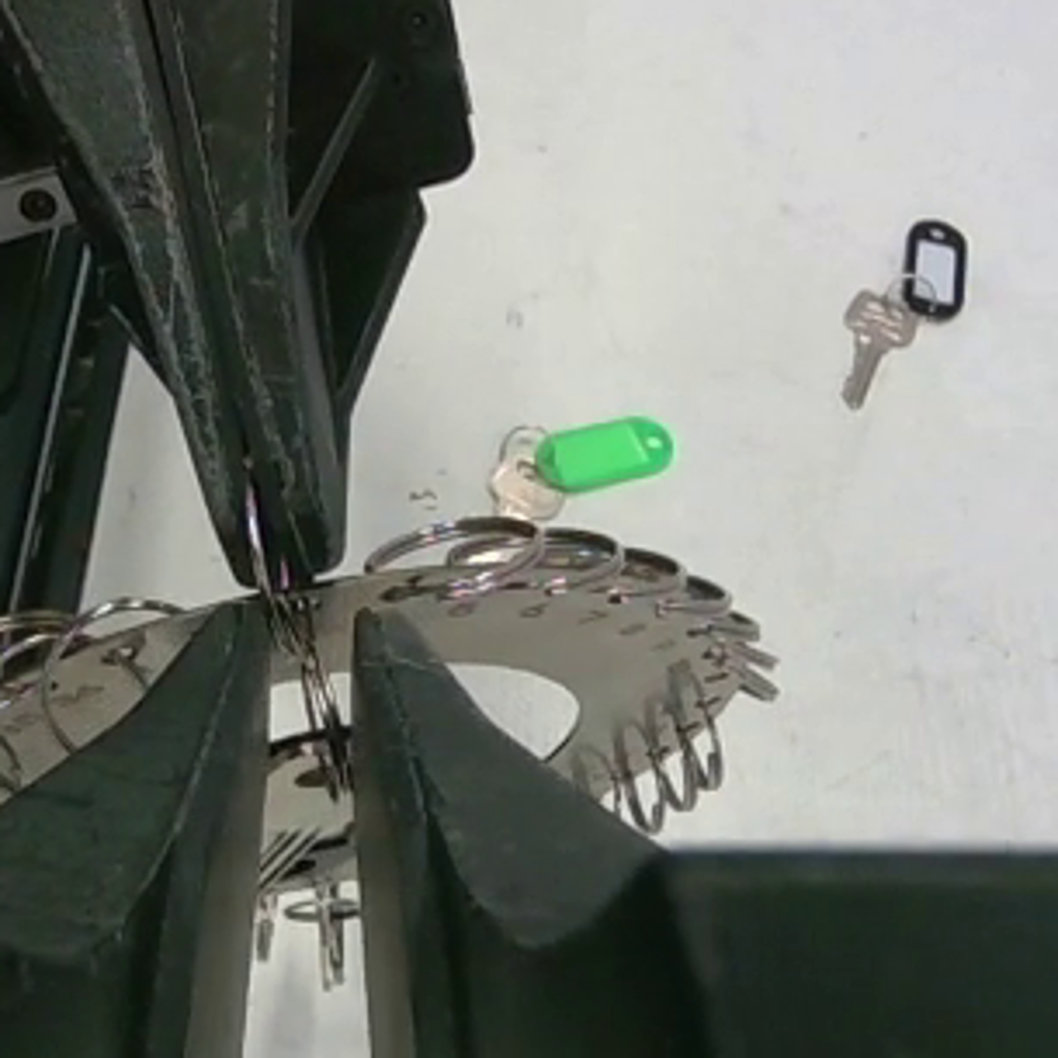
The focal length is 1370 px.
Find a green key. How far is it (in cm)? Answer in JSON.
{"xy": [608, 452], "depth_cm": 46.3}
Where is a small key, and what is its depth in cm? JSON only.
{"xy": [879, 324], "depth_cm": 49.6}
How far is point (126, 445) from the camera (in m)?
0.47
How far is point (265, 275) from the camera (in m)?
0.15
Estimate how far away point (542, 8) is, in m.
0.58
